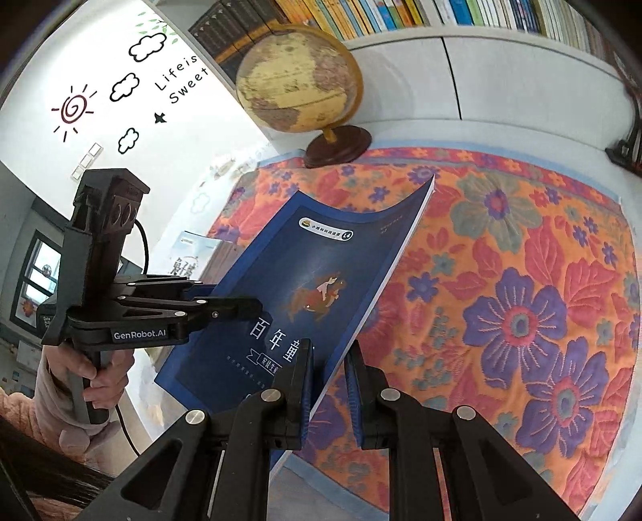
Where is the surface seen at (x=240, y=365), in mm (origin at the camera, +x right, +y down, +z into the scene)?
(-62, 60, 169)

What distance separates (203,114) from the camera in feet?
4.31

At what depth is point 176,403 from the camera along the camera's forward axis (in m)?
0.33

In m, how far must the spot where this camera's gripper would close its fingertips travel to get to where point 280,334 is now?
0.05

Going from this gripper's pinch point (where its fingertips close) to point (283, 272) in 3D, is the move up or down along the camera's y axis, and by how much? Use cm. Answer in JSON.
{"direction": "up", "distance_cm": 4.6}

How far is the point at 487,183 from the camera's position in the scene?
25.1 centimetres

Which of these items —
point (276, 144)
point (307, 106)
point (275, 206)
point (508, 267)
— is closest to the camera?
point (508, 267)

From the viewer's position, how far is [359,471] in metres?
0.18

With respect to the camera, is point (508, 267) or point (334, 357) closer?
point (334, 357)

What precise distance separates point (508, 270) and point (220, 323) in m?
0.28

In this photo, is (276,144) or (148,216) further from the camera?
(148,216)

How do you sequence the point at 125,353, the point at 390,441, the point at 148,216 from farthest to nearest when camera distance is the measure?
the point at 148,216, the point at 125,353, the point at 390,441

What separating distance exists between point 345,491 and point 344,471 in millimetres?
23

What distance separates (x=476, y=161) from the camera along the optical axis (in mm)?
279

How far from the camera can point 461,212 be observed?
25.2 centimetres

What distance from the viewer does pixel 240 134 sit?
1618 mm

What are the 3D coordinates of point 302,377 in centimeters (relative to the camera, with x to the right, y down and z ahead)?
(-0.8, 3.4, 8.5)

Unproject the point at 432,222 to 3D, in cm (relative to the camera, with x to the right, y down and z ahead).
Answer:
(12.8, -7.3, 26.4)

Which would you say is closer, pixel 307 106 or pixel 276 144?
pixel 307 106

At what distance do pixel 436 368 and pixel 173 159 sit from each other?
1.78 metres

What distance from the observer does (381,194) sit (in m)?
0.32

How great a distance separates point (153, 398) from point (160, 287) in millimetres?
348

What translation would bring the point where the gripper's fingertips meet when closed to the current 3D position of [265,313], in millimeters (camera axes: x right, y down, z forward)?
(-46, -14, 55)

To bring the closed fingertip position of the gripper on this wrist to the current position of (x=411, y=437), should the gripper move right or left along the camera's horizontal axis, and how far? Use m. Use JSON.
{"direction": "right", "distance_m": 0.022}

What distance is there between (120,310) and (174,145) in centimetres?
170.4

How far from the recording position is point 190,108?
3.994 ft

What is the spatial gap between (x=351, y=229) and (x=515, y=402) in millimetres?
214
